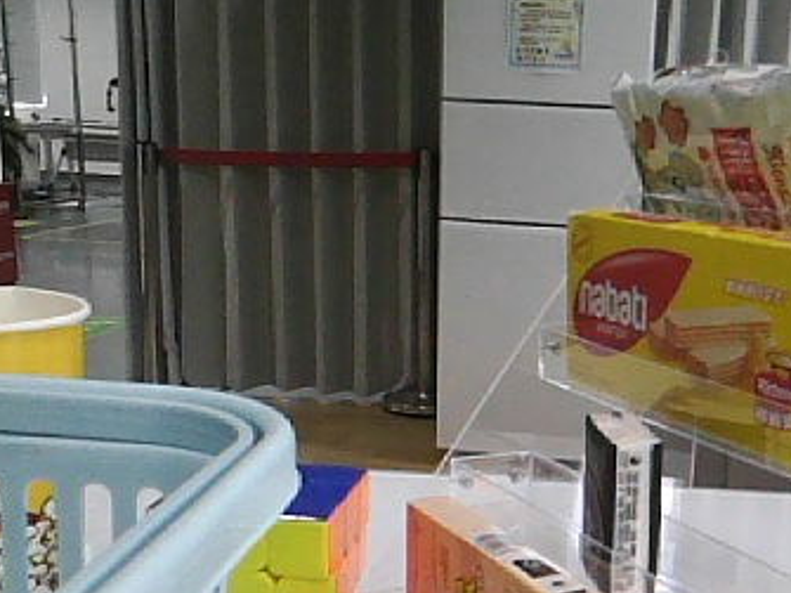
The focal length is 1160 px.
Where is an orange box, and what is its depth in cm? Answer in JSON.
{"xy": [759, 339], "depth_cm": 49.3}
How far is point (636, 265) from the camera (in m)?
0.562
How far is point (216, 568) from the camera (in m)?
0.286
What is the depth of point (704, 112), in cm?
54.5
